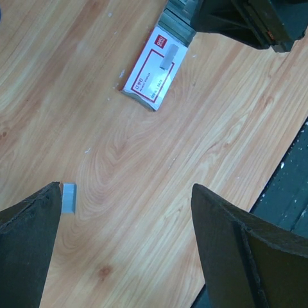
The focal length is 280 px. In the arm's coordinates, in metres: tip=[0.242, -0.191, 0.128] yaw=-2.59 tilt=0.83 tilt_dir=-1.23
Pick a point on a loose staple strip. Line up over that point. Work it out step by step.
Loose staple strip: at (70, 197)
Going straight down, the gripper lands at: (96, 163)
Error right in the picture ≈ -0.024 m
Error up in the picture ≈ -0.032 m
Picture right, in the arm's axes = (cos(yaw), sin(yaw)) = (cos(-2.59), sin(-2.59)) = (-0.852, -0.524)
Picture up, in the arm's axes = (-sin(yaw), cos(yaw)) = (0.524, -0.852)
Move = error right × picture right + error up × picture up = -0.024 × (-0.852, -0.524) + (-0.032) × (0.524, -0.852) = (0.004, 0.040) m
Target = tip + move = (0.242, -0.191) + (0.004, 0.040) = (0.246, -0.151) m
Distance to move = √(0.004² + 0.040²) = 0.040 m
Lined up to begin with (within 0.02 m)? 0.040 ≥ 0.02, so no
